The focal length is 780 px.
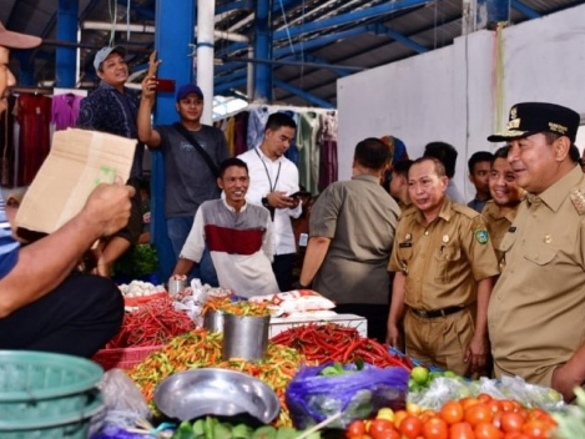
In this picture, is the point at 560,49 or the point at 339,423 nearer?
the point at 339,423

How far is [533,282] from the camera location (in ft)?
10.7

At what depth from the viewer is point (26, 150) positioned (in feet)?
31.4

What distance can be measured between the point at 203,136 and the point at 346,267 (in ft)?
6.50

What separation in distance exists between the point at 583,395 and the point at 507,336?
1.83 m

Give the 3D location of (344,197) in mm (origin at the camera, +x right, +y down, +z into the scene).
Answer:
(358, -149, 5292)

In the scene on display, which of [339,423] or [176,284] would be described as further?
[176,284]

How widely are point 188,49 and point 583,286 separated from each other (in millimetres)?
5211

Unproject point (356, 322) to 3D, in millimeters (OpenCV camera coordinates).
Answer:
(360, 583, 4387)

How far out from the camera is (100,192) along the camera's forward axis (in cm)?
237

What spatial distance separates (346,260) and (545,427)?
3.15 m

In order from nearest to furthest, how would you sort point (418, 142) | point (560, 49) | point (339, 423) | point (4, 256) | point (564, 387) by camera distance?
point (4, 256)
point (339, 423)
point (564, 387)
point (560, 49)
point (418, 142)

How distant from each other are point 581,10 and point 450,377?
4622mm

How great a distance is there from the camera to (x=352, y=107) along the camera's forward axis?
32.6 ft

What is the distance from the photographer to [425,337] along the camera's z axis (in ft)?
14.6

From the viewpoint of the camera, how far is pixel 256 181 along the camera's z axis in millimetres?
6566

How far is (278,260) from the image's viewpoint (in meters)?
6.49

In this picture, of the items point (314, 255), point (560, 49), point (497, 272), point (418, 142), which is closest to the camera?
point (497, 272)

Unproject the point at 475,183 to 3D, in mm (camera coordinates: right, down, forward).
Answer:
(1459, -283, 6148)

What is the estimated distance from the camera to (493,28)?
7.67m

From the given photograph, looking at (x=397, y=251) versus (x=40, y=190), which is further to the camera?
(x=397, y=251)

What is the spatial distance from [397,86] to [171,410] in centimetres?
692

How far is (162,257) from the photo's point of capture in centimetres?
747
